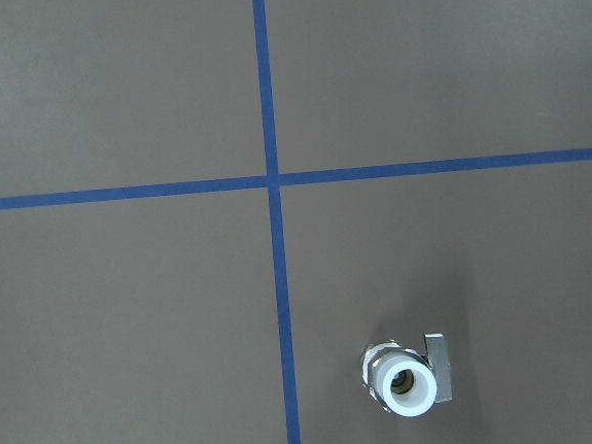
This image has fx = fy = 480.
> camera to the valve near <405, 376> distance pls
12.4 inches
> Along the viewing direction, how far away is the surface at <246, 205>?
15.5 inches
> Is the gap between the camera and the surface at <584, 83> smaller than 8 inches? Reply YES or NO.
NO
